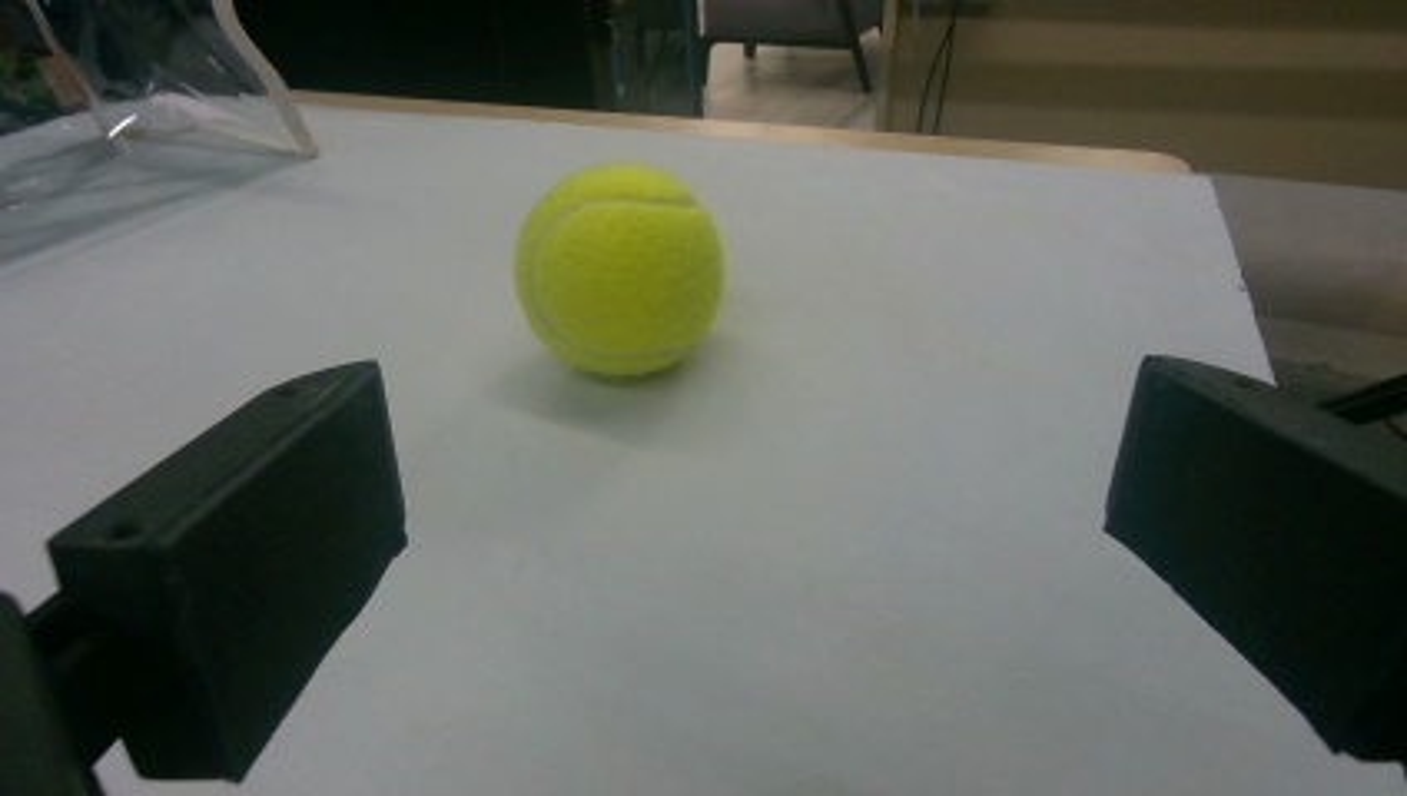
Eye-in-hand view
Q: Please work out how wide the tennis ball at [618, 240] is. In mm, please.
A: 61
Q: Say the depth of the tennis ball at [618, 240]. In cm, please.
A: 20.0
